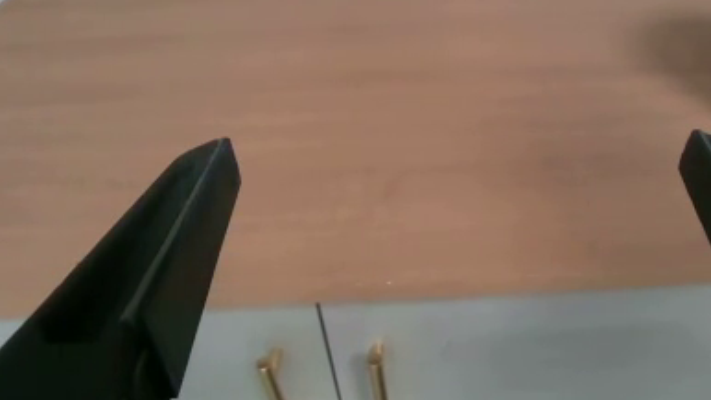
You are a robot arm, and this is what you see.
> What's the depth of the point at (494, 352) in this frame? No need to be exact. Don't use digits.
Forty-three centimetres.
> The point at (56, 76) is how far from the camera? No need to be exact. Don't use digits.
Sixty-two centimetres.
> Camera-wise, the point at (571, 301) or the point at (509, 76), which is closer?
The point at (571, 301).
